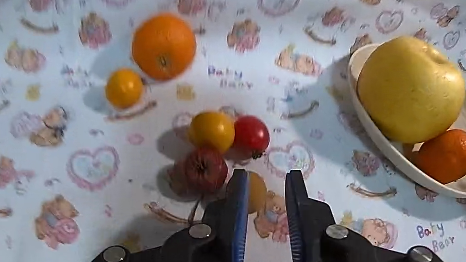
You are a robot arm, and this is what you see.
> Estimate the distance that separates the big yellow apple at 410,90 and the small red fruit at 205,168. Answer in centimetres. Digits only.
14
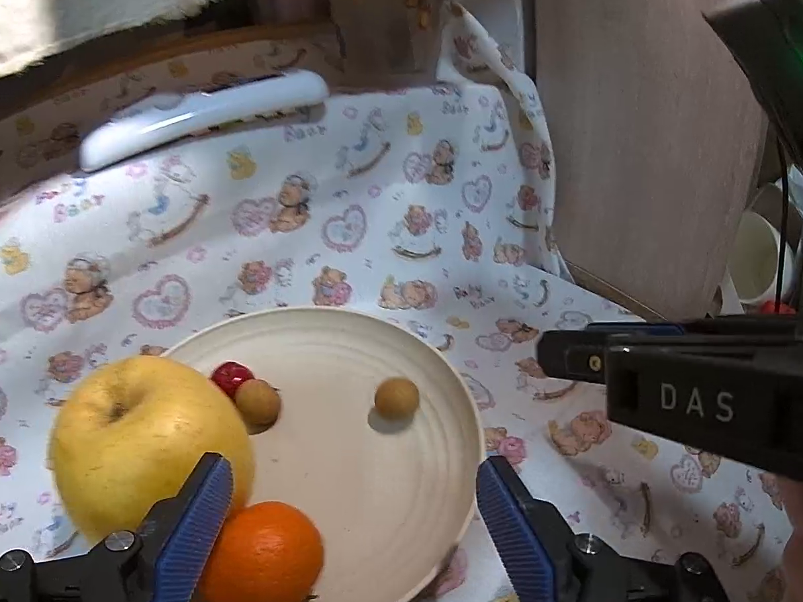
> Estimate the distance that separates the small yellow fruit at 394,395 and the cream plate at 387,494. Answer in centimetres. Digits only.
5
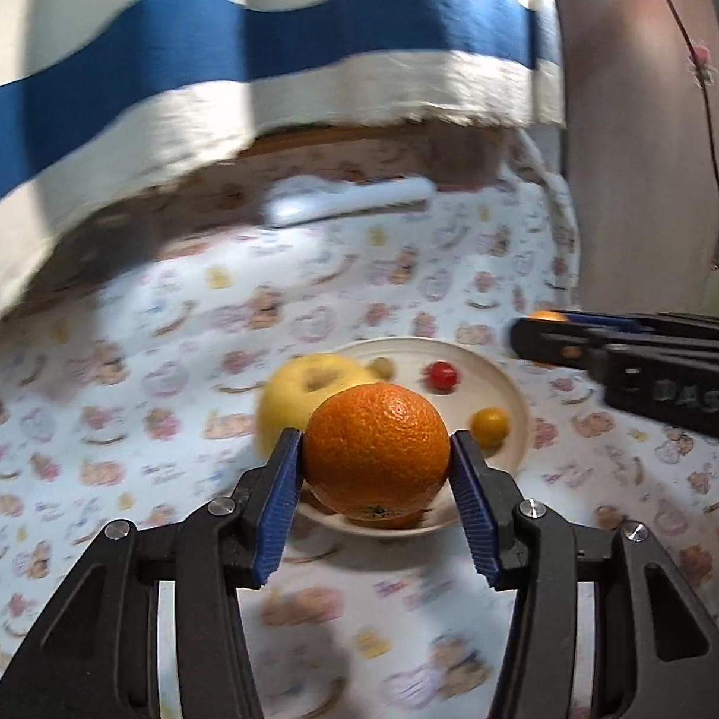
> Estimate the distance that separates the plate at 485,385 and the orange at 376,446. Answer in centimetres. Digits only.
22
